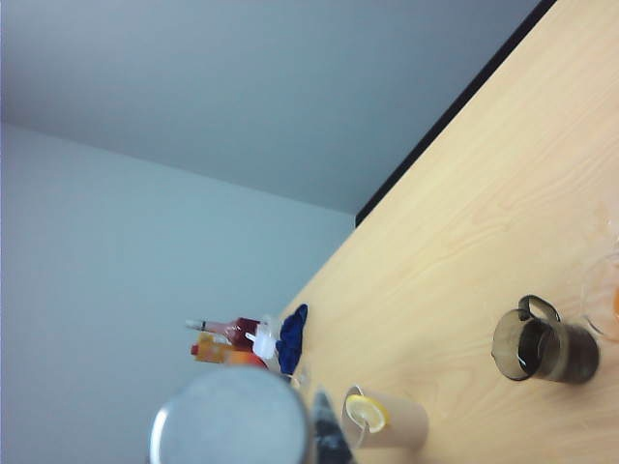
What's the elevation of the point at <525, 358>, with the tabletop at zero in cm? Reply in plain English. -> It's 4.3 cm up.
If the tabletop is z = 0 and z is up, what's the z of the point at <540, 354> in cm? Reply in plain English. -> Its height is 5.6 cm.
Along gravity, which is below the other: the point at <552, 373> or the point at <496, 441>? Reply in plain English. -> The point at <496, 441> is lower.
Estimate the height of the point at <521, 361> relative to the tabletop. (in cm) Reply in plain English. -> It's 4.2 cm up.
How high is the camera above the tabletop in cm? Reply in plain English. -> The camera is at 34.3 cm.
